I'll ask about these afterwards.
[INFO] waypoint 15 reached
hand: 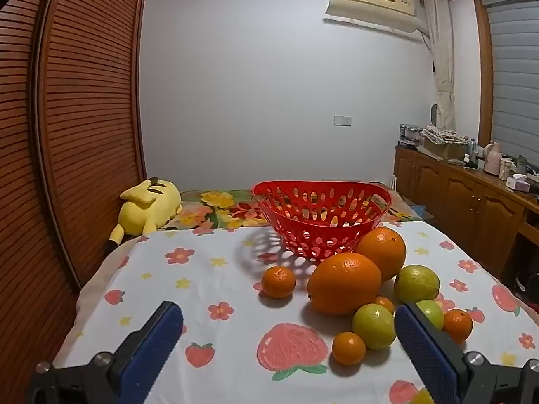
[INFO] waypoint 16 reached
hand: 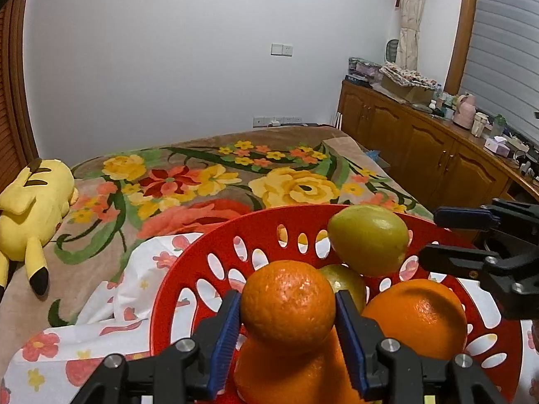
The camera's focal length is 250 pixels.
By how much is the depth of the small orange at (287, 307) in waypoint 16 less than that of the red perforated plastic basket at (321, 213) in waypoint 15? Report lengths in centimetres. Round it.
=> 45 centimetres
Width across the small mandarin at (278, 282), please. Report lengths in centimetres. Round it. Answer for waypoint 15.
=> Approx. 5 centimetres
